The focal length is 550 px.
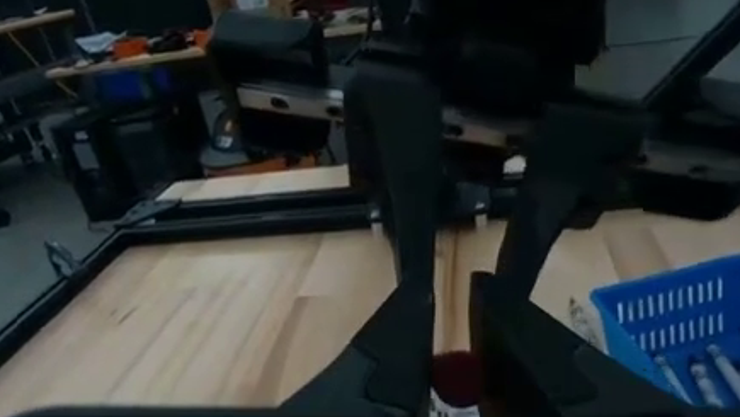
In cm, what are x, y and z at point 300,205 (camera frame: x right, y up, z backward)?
(-8.1, 0.4, -65.2)

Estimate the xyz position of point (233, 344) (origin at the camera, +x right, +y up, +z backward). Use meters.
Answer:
(-0.111, -0.112, -0.460)

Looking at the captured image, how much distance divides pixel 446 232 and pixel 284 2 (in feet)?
7.827

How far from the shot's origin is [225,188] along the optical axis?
75.5 cm

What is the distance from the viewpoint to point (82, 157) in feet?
9.490

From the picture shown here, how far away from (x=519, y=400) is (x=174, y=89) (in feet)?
10.734

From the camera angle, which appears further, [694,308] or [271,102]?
[694,308]

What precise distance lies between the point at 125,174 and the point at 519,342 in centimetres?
307.7

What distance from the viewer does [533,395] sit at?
2.60 inches

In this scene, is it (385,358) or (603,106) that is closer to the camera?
(385,358)

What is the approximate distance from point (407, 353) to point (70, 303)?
1.948 feet

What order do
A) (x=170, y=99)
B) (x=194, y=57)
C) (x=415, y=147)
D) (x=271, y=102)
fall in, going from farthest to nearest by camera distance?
(x=170, y=99), (x=194, y=57), (x=271, y=102), (x=415, y=147)

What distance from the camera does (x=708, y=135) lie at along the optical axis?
16.6 centimetres

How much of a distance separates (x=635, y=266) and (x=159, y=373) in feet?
1.308

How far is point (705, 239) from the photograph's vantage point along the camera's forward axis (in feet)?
1.532

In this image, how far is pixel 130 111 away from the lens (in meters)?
2.879

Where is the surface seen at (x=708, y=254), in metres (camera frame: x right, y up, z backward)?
(0.285, -0.039, -0.446)

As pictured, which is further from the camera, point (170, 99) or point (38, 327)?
point (170, 99)

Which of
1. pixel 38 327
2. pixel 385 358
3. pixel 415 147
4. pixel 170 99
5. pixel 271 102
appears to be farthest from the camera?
pixel 170 99

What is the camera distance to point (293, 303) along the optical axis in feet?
1.632

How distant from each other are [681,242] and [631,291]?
169 mm

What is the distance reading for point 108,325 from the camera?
0.521m

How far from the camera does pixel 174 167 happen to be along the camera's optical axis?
281.0 cm
